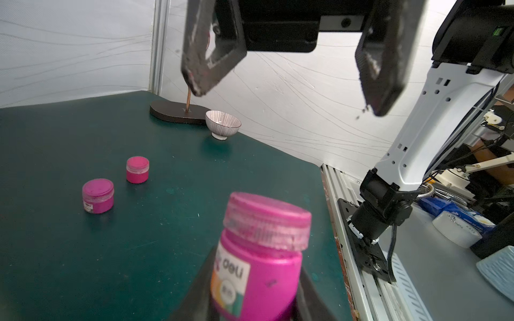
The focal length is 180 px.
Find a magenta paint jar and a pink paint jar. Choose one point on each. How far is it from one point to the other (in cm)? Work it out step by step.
Magenta paint jar: pixel (263, 243), depth ≈ 6.0 cm
Pink paint jar: pixel (99, 188), depth ≈ 24.4 cm
Difference across the image ≈ 21.3 cm
Depth difference = 24.4 − 6.0 = 18.4 cm
Total distance = √(difference across the image² + depth difference²) = √(21.3² + 18.4²) = 28.1 cm
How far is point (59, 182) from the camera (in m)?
0.268
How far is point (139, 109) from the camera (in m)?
0.538
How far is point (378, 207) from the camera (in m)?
0.362
